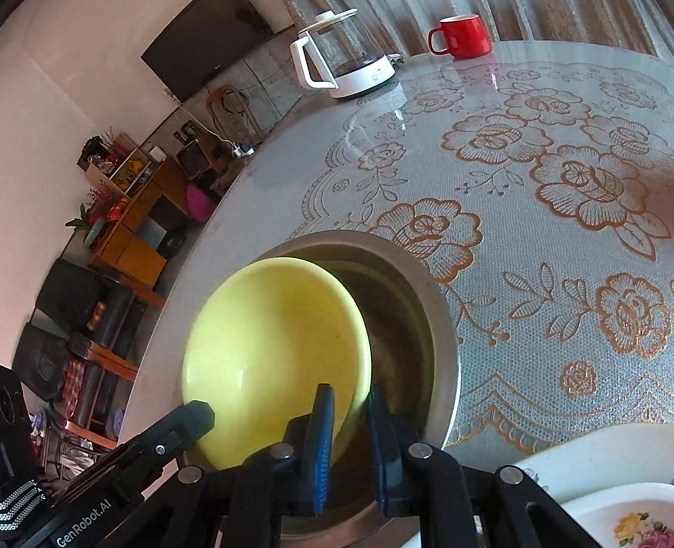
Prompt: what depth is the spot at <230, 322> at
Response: Depth: 176 mm.

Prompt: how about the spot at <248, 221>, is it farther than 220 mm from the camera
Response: yes

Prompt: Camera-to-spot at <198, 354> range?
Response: It's 166 mm away.

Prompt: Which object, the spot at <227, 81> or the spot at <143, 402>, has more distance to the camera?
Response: Farther: the spot at <227, 81>

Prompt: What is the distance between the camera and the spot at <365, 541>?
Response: Maybe 109 mm.

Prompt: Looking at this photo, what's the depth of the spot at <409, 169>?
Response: Maybe 274 mm.

